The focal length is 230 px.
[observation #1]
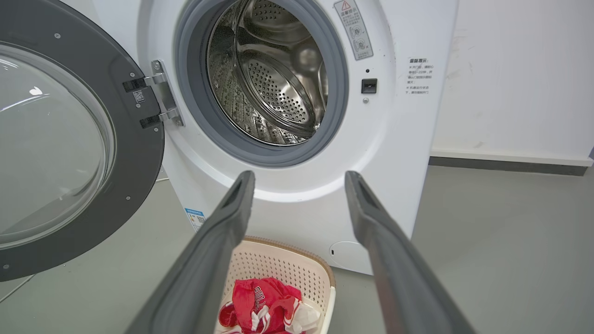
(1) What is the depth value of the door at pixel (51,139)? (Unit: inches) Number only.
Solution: 14.2
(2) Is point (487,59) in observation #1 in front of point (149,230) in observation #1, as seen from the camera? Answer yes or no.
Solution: Yes.
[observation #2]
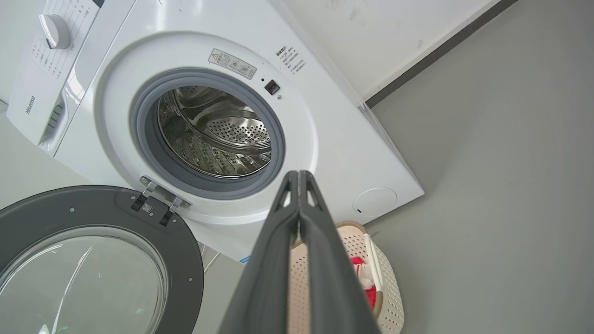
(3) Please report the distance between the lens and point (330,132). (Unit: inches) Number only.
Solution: 18.9
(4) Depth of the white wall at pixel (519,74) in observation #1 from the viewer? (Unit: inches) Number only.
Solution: 28.4
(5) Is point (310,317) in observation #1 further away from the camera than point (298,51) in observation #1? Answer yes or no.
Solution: No.
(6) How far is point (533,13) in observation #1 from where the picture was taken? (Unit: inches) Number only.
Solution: 25.1
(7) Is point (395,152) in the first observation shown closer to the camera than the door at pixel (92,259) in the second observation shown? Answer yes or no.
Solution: Yes.
